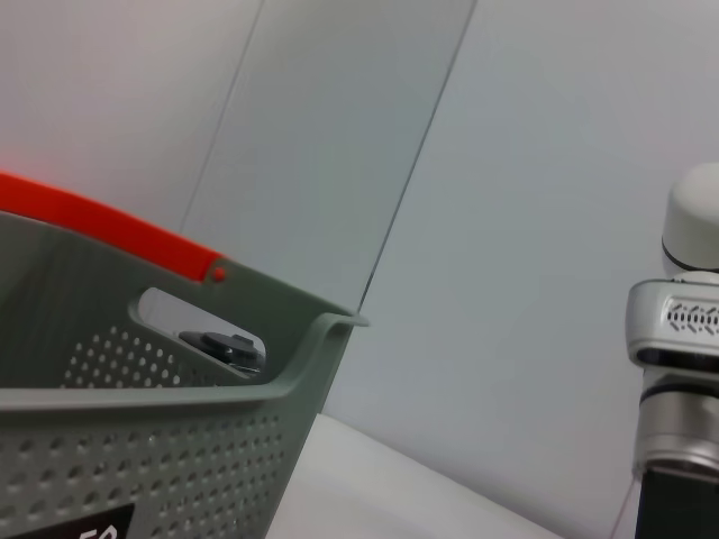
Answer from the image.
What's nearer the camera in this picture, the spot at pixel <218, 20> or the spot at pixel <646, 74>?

spot at pixel <218, 20>

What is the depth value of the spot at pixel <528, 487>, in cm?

82.9

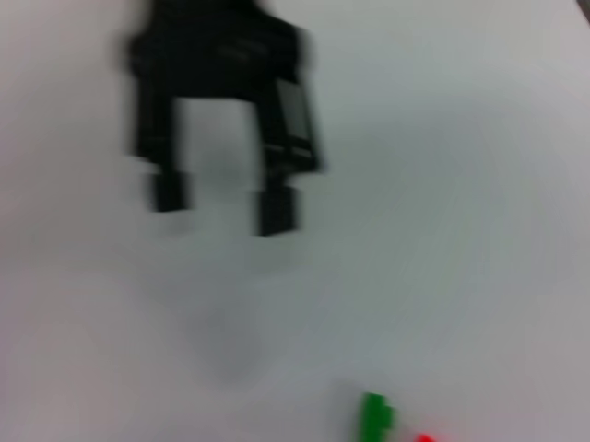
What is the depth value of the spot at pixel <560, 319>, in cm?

26.3

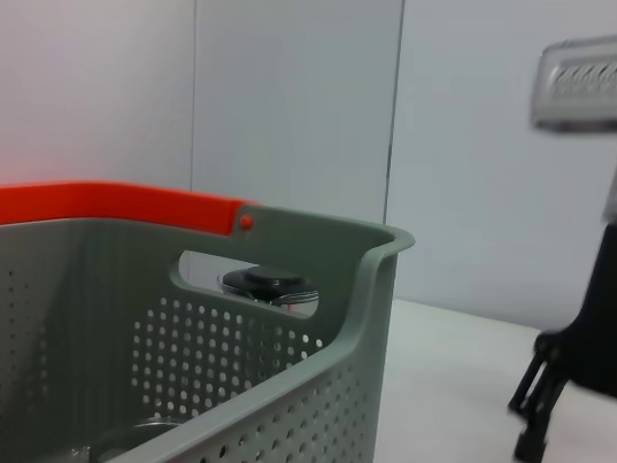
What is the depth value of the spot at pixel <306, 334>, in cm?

41.1

